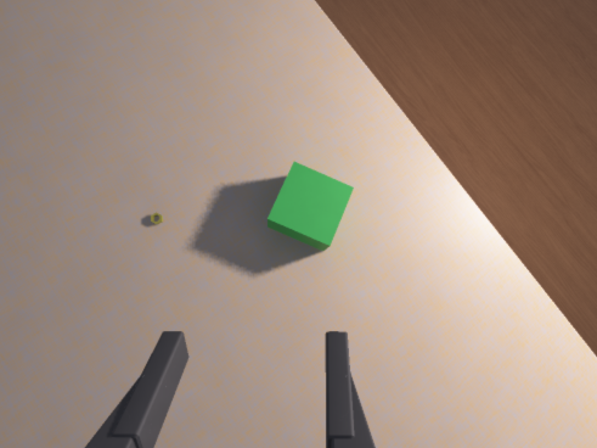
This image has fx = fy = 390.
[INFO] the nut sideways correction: left by 14cm
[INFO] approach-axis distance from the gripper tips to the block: 23cm
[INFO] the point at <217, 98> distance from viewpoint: 41cm
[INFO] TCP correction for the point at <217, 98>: left by 9cm and up by 1cm
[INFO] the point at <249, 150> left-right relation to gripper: left
